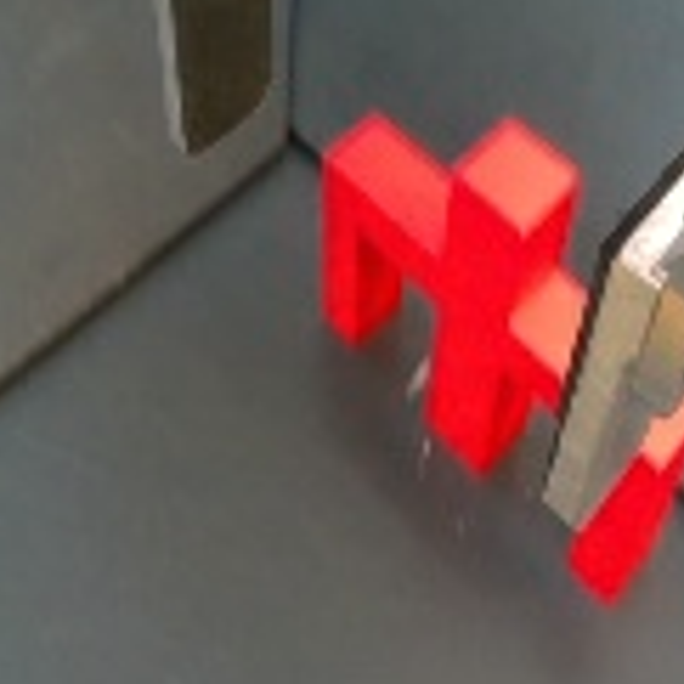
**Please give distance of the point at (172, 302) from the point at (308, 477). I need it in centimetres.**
9.6 centimetres

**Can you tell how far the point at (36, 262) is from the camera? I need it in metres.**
0.379 metres

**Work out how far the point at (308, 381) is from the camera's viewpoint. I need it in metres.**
0.382 metres

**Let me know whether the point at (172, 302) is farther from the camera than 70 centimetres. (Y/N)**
N

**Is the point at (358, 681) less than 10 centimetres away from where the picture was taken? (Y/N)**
N

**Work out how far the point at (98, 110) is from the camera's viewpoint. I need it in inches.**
15.6 inches

